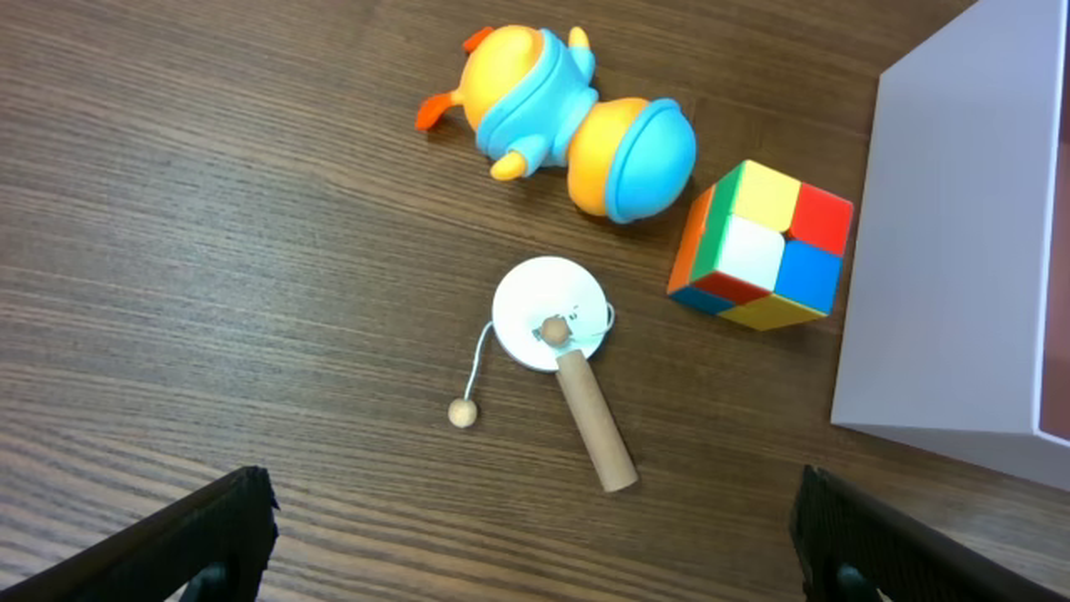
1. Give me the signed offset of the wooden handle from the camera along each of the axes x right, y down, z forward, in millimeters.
(25, 53, 221)
